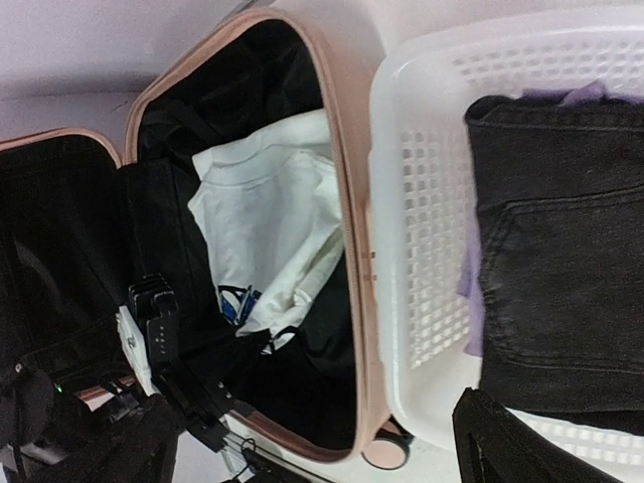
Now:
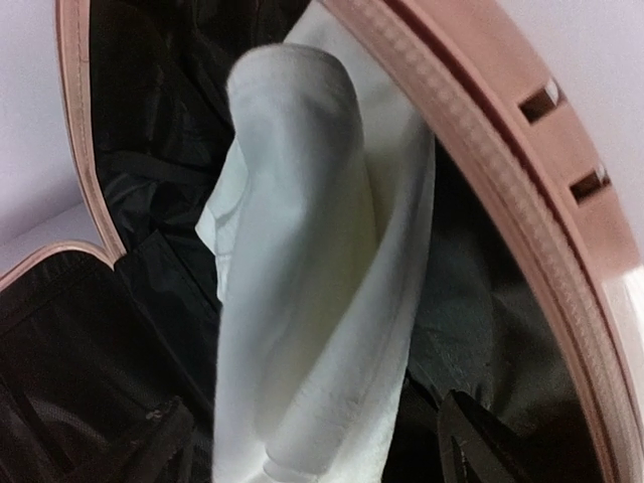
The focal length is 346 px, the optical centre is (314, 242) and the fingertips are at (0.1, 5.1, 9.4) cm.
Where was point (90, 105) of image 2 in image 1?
[191, 72]
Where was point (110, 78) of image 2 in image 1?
[213, 67]
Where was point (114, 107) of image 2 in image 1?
[199, 79]
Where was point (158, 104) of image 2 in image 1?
[227, 91]
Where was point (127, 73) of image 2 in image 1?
[224, 69]
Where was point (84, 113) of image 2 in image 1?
[180, 75]
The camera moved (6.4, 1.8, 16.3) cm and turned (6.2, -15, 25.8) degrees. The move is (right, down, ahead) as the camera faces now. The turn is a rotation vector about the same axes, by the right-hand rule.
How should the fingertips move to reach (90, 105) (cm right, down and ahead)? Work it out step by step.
In image 1: (191, 72)
Lens distortion: too large to triangulate
Estimated depth ≈ 20.8 cm
Right of the camera ≈ -16.9 cm
Down from the camera ≈ -10.3 cm
From the fingertips = (right, down, depth) − fingertips = (-16.9, -10.3, 20.8) − (0.1, 5.1, 9.4) = (-17.0, -15.4, 11.4) cm
Between the fingers? no
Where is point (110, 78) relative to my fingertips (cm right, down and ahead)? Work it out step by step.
In image 1: (213, 67)
Lens distortion: too large to triangulate
Estimated depth ≈ 19.8 cm
Right of the camera ≈ -14.6 cm
Down from the camera ≈ -11.6 cm
From the fingertips = (right, down, depth) − fingertips = (-14.6, -11.6, 19.8) − (0.1, 5.1, 9.4) = (-14.7, -16.7, 10.4) cm
Between the fingers? no
